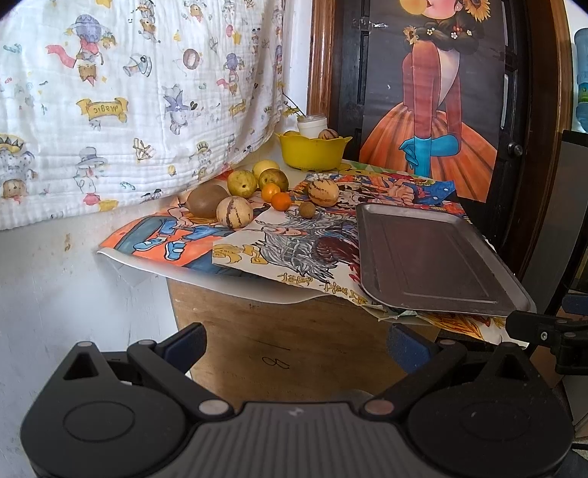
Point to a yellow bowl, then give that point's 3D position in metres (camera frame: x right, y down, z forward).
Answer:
(311,153), at (0.047, -0.227, 0.722)

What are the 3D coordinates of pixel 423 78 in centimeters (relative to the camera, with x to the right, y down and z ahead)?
(50.1, -63.8, 89.8)

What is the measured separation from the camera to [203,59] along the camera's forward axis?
363mm

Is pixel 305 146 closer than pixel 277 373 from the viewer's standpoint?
No

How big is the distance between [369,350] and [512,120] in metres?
1.15

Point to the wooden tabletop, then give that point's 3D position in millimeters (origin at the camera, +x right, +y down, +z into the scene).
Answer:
[256, 335], at (-61, 158, 441)

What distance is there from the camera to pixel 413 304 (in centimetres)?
22.1

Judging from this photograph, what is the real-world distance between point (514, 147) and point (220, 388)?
1.35m

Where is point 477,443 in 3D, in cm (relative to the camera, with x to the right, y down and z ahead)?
(3.8, 4.1, 3.7)

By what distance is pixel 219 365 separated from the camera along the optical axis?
0.51 m

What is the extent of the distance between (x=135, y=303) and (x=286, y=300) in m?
0.29

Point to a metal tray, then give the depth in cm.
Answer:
(431, 259), 32.9 cm

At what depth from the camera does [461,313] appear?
0.21 meters

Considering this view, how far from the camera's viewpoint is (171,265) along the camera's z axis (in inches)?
10.85

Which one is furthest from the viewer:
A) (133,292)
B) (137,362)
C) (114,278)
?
(133,292)

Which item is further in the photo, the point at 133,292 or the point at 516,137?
the point at 516,137

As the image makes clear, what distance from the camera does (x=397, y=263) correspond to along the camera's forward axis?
0.32 meters

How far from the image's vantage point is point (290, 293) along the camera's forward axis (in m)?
0.24

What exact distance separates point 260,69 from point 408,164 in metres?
0.71

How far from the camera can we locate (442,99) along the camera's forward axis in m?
0.91
